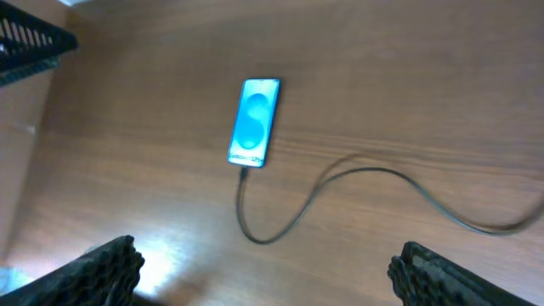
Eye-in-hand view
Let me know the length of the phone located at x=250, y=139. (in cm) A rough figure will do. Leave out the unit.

16

